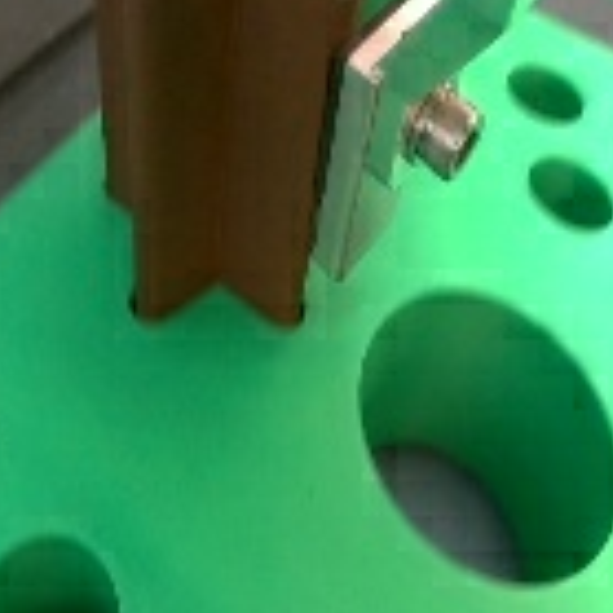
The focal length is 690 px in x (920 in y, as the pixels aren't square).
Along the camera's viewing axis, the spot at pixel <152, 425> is 134 mm out.
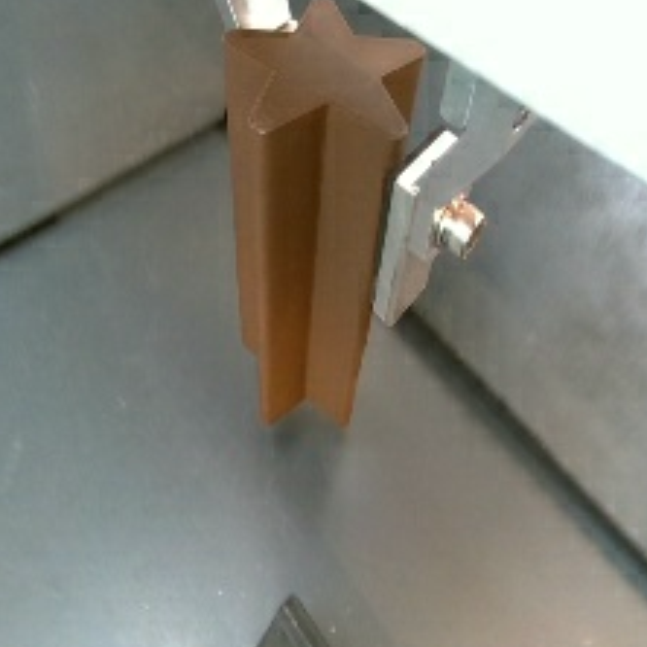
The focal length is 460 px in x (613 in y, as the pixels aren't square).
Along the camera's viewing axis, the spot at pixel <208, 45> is 289 mm out.
